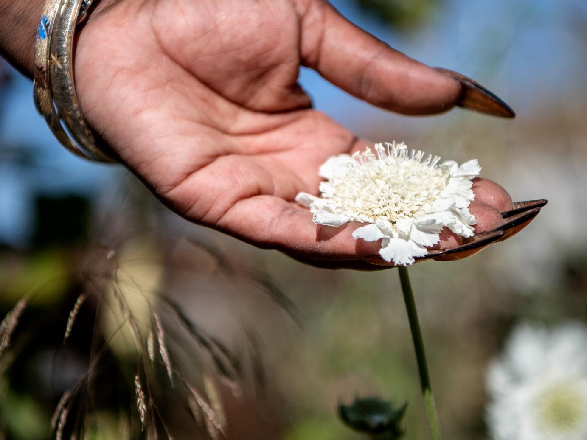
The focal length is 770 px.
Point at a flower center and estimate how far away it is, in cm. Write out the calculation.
Location: (391, 188)
Edges: (335, 195), (446, 180)
Size in pixels = sqrt((446 - 335)^2 + (195 - 180)^2) = 112 px
Real size: about 3.3 cm
Distance from the camera = focal length * real size / size in pixels = 770 * 3.3 / 112 = 22.7 cm
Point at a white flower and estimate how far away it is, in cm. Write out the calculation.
Location: (396, 198)
Edges: (299, 193), (470, 201)
Size in pixels = sqrt((470 - 299)^2 + (201 - 193)^2) = 171 px
Real size: about 5.0 cm
Distance from the camera = focal length * real size / size in pixels = 770 * 5.0 / 171 = 22.5 cm
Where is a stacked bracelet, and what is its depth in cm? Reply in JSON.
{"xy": [62, 41], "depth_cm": 25.2}
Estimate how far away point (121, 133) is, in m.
0.253
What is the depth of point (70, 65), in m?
0.253
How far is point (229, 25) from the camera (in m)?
0.267
